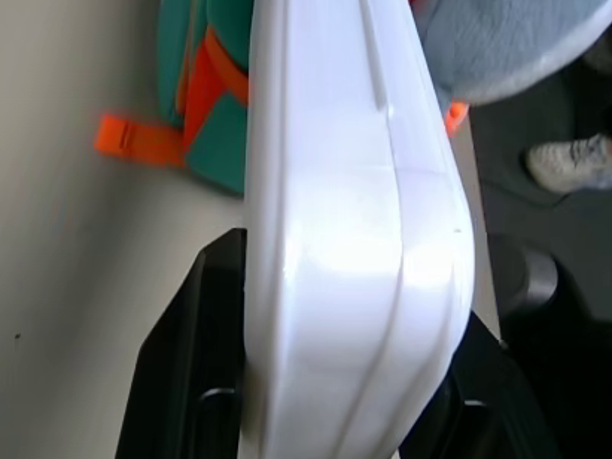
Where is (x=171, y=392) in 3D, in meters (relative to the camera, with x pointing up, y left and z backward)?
(-0.023, 0.019, -0.081)

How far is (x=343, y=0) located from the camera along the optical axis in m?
0.104

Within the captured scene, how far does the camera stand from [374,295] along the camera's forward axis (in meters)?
0.073

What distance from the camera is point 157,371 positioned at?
8.5cm

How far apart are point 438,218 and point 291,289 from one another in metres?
0.021

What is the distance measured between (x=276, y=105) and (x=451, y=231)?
0.031 metres

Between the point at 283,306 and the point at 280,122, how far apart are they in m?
0.027

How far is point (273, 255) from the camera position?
7.4cm

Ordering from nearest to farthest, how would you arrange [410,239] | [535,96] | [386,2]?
[410,239] < [386,2] < [535,96]

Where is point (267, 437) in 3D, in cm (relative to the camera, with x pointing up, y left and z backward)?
(-3.2, 0.6, -9.0)

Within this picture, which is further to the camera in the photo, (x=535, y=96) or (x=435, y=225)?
(x=535, y=96)

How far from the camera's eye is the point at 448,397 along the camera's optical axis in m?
0.090

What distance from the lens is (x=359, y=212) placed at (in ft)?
0.249

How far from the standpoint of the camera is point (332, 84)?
9.0 centimetres

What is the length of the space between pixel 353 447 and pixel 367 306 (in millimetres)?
33

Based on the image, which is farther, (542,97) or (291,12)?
(542,97)

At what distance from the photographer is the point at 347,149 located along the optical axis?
0.269ft

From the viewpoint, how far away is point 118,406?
0.958 feet

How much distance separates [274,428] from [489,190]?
1.171 metres

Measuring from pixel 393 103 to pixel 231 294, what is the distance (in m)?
0.041

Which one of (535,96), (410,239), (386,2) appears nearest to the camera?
(410,239)

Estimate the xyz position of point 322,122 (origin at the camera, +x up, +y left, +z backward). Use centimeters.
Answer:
(1.5, -0.2, -8.5)
